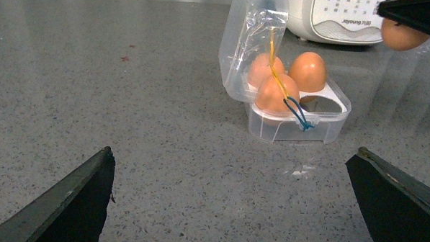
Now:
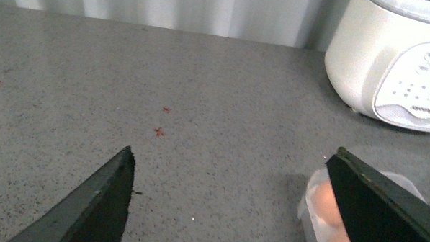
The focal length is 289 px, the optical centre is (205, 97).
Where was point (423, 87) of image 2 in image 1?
[349, 0]
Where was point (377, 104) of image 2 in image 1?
[314, 22]
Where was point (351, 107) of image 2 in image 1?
[299, 37]
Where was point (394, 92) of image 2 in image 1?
[326, 8]
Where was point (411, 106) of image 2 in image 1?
[343, 21]
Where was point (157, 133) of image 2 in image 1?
[122, 59]
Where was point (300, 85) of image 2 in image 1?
hidden
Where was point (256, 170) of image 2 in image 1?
[207, 75]
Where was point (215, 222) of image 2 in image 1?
[167, 102]
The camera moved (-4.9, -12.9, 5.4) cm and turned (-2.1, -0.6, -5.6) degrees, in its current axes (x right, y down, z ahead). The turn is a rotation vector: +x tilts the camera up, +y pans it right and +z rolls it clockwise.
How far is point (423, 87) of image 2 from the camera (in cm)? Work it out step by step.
Same point in image 1: (349, 0)
Lens distortion: small
With the camera's turn undone = (349, 0) rotated by (2.1, 0.6, 5.6) degrees = (364, 3)
Disparity in y = 3 − 87 = -84 px
Pixels from centre = 3 − 97 = -94 px
Depth = (focal length × move down − pixels from centre × move ahead) / disparity = (289 × (-12.9) − (-94) × 5.4) / (-84) = (-3728.1 − (-507.6)) / (-84) = -3220.5 / (-84) = 38.3 cm
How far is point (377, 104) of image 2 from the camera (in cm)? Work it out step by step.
Same point in image 1: (314, 22)
Lens distortion: small
With the camera's turn undone = (314, 22) rotated by (2.1, 0.6, 5.6) degrees = (326, 22)
Disparity in y = 22 − 104 = -82 px
Pixels from centre = 22 − 97 = -75 px
Depth = (focal length × move down − pixels from centre × move ahead) / disparity = (289 × (-12.9) − (-75) × 5.4) / (-82) = (-3728.1 − (-405)) / (-82) = -3323.1 / (-82) = 40.5 cm
